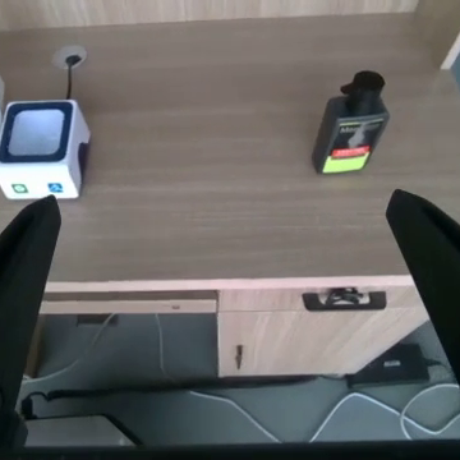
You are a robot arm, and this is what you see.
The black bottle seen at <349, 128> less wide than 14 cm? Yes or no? yes
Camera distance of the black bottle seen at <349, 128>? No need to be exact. The depth is 45 cm.
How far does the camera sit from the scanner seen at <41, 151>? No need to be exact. Estimated at 50 cm.
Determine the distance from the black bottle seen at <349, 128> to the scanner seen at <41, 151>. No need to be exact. It comes to 35 cm.
